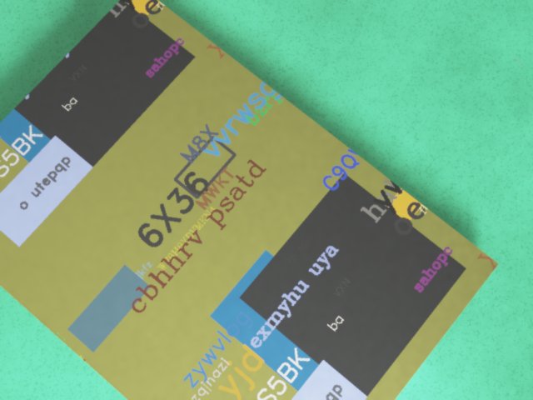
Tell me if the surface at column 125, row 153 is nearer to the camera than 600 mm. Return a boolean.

True

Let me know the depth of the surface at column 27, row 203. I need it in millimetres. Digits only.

362

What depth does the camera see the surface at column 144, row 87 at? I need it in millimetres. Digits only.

377

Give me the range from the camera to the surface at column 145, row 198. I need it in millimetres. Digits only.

363

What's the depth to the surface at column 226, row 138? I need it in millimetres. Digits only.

371

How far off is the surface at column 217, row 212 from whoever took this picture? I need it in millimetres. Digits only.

361

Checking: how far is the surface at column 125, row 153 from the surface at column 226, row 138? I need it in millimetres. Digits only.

50

